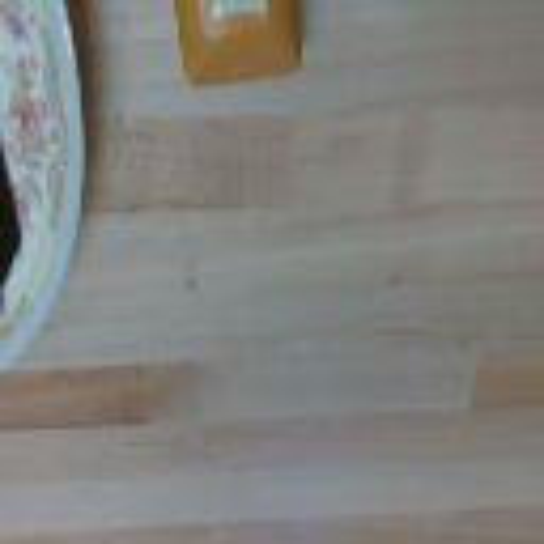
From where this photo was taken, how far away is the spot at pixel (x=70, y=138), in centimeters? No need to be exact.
23
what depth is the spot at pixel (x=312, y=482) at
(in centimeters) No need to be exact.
35
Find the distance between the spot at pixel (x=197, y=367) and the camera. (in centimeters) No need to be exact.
30
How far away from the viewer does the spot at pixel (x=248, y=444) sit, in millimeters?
332
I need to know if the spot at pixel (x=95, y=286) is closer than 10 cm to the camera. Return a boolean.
False
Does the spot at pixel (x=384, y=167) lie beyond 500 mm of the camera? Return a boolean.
False
